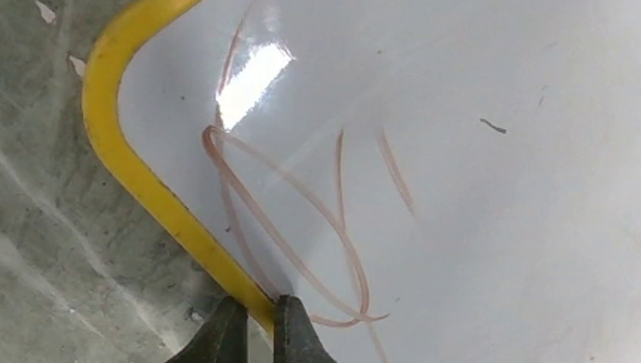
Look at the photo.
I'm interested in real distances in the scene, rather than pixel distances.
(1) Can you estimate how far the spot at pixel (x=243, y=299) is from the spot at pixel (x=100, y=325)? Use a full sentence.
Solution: The estimated distance from the spot at pixel (x=243, y=299) to the spot at pixel (x=100, y=325) is 0.03m.
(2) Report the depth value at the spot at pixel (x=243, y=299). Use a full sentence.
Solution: The estimated depth of the spot at pixel (x=243, y=299) from the camera is 0.14m.
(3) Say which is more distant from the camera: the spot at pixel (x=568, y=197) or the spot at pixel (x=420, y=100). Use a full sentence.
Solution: Of the spot at pixel (x=568, y=197) and the spot at pixel (x=420, y=100), the one with the larger depth is the spot at pixel (x=568, y=197).
